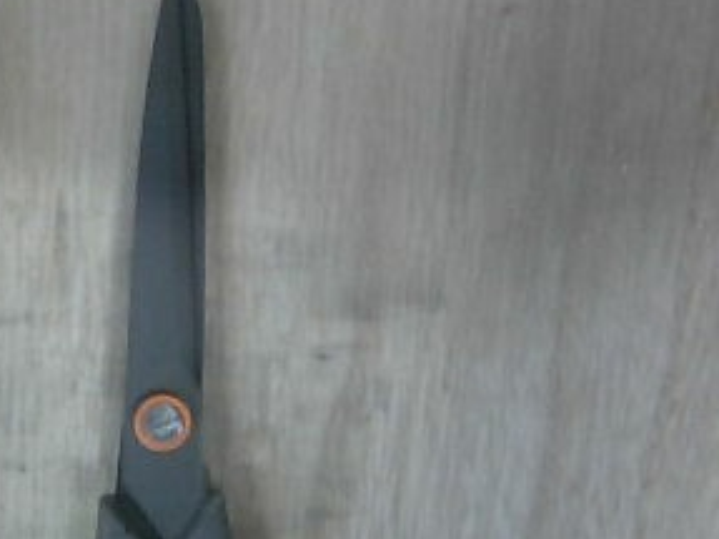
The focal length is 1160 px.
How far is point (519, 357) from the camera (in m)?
0.221
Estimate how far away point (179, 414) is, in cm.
21.2
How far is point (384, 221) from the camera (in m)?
0.215
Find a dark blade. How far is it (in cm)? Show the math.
Location: (164, 482)
Endpoints: (158, 16), (161, 535)
Size in the image = √((161 - 158)² + (535 - 16)²) = 519 px
True size ≈ 9.5 cm
Depth = focal length · true size / size in the image = 1160 · 9.5 / 519 = 21.2 cm
